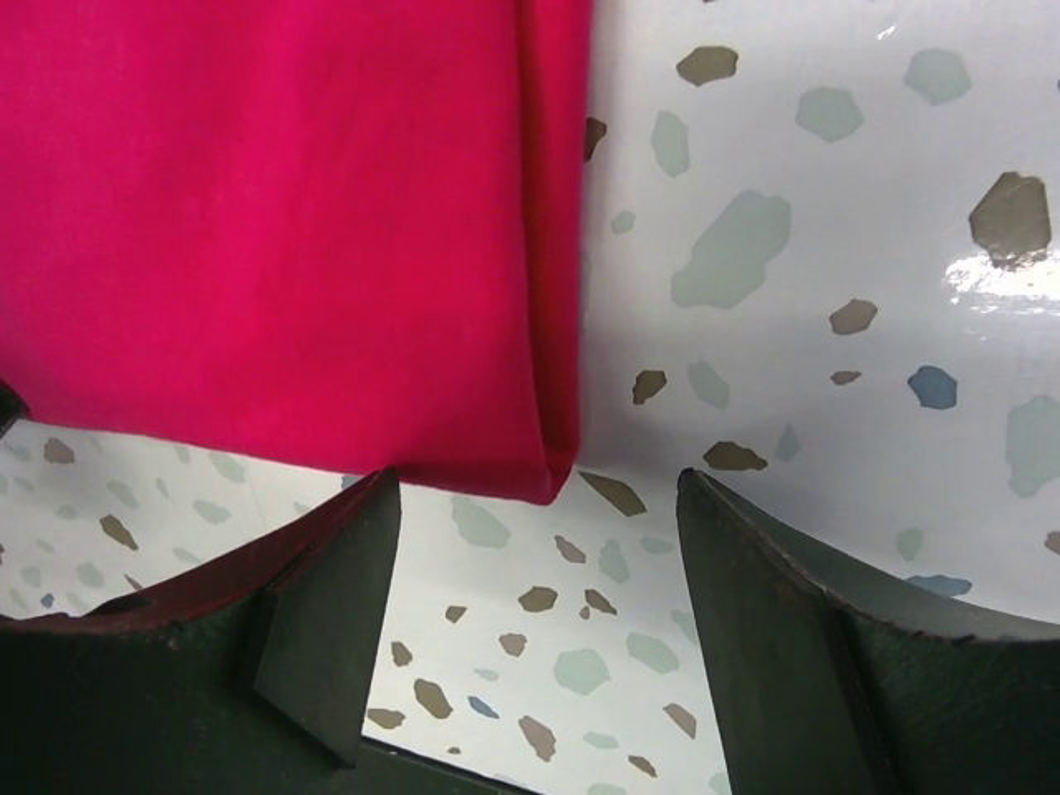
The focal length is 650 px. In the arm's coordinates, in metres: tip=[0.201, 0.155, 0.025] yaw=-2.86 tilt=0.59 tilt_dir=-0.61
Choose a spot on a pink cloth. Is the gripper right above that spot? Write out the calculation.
Pink cloth: at (289, 216)
Spot straight below the gripper: (540, 482)
Error right in the picture ≈ -0.053 m
Error up in the picture ≈ 0.058 m
Picture right, in the arm's axes = (cos(yaw), sin(yaw)) = (cos(-2.86), sin(-2.86)) = (-0.961, -0.278)
Picture up, in the arm's axes = (-sin(yaw), cos(yaw)) = (0.278, -0.961)
Move = error right * picture right + error up * picture up = -0.053 * (-0.961, -0.278) + 0.058 * (0.278, -0.961) = (0.067, -0.041) m
New position = tip + move = (0.201, 0.155) + (0.067, -0.041) = (0.268, 0.114) m
Distance to move = sqrt(0.067^2 + (-0.041)^2) = 0.079 m
Lined up (within 0.02 m)? 0.079 >= 0.02, so no
